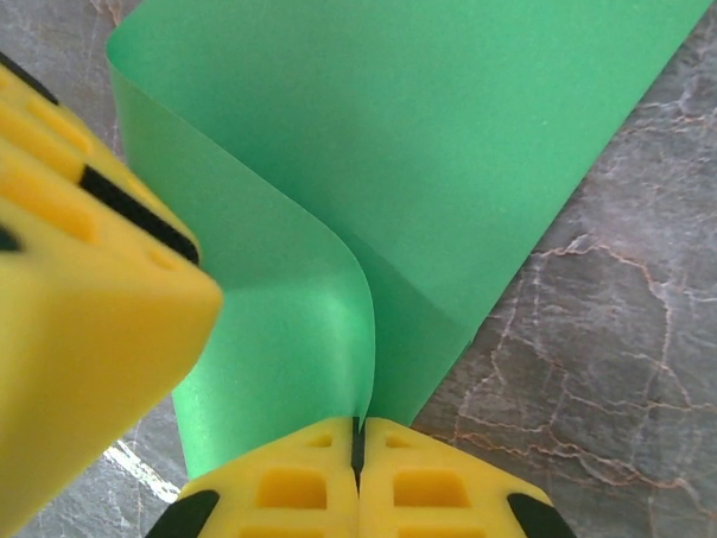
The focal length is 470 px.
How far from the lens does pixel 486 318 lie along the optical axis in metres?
0.09

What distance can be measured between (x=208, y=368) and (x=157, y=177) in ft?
0.14

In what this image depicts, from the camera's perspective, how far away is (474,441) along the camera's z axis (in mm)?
88

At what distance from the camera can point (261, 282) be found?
9.4 centimetres

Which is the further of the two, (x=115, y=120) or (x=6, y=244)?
(x=115, y=120)

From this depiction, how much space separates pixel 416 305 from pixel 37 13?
0.12m

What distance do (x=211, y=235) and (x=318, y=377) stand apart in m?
0.04

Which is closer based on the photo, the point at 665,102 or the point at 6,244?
the point at 6,244

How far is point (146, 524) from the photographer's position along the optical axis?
0.371ft

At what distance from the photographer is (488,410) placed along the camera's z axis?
0.285 feet

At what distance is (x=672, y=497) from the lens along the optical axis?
7.8 centimetres

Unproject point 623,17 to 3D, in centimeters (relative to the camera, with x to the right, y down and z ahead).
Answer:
(4.3, -4.1, 7.4)

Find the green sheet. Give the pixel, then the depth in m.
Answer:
(454, 127), 0.084 m

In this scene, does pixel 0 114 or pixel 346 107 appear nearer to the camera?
pixel 0 114

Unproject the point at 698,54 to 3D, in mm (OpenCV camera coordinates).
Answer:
(55, -35, 74)

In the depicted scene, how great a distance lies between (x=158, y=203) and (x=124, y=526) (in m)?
0.09

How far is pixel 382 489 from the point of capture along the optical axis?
0.06 m

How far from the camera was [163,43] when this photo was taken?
101mm
